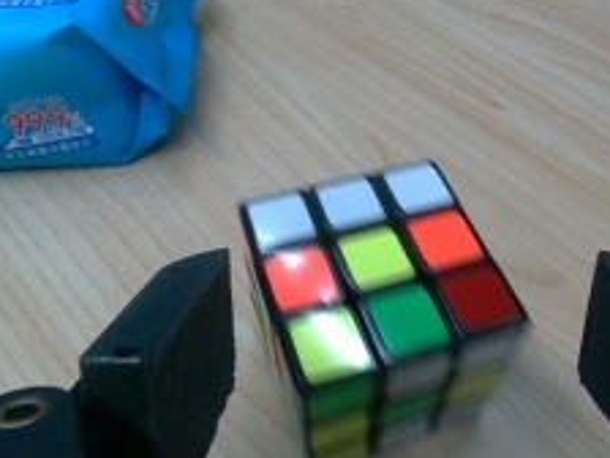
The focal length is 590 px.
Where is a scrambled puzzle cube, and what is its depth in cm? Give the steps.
Pixel: (396, 317)
Edge pixels: (271, 343), (495, 267)
Apparent size = sqrt((495 - 271)**2 + (343 - 267)**2) = 237 px
Actual size ~ 5.4 cm
Distance from the camera = focal length * actual size / apparent size = 590 * 5.4 / 237 = 13.4 cm
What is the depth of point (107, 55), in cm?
20.1
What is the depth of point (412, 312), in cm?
13.0
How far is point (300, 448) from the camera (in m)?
0.169
